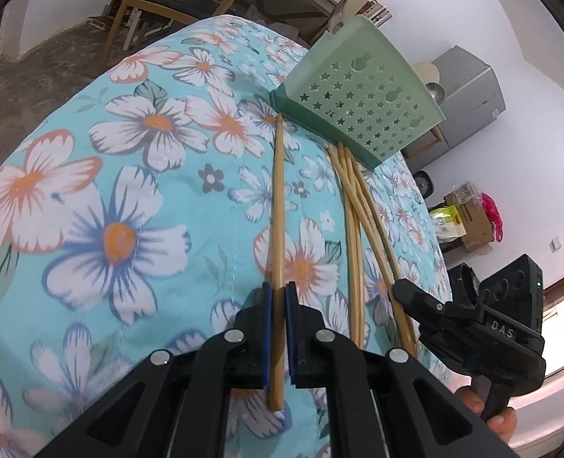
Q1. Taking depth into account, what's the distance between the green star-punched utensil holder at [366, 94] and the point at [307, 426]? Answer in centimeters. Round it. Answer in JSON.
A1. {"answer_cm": 30}

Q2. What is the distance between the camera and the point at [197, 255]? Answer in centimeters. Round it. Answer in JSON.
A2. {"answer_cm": 10}

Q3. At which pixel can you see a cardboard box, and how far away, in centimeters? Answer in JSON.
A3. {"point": [469, 221], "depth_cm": 144}

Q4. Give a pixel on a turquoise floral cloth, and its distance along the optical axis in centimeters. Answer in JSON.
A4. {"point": [121, 176], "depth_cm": 9}

